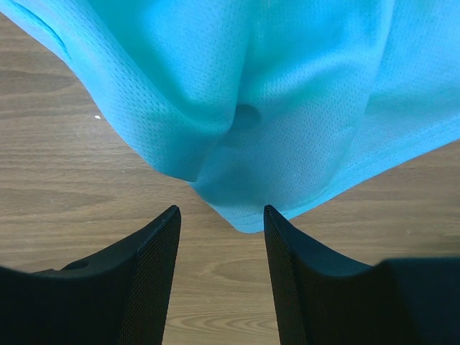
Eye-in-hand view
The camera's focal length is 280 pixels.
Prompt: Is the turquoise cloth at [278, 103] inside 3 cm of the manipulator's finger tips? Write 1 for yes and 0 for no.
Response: 0

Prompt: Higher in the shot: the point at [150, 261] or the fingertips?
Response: the fingertips

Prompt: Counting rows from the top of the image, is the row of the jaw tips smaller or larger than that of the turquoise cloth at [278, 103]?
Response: larger

